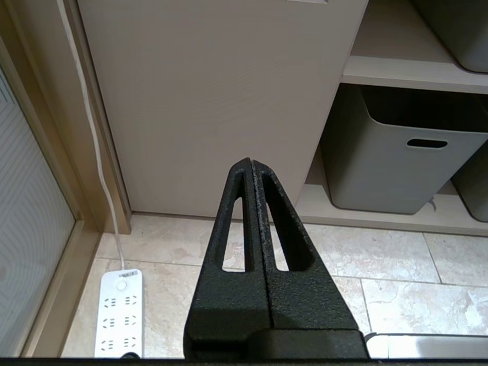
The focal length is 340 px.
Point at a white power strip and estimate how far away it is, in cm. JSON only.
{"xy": [119, 330], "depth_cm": 69.5}
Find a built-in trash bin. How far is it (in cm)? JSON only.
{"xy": [404, 135], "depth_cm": 67.4}
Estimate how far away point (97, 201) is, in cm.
77.9
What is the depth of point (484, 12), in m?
0.542
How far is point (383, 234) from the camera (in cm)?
90.5
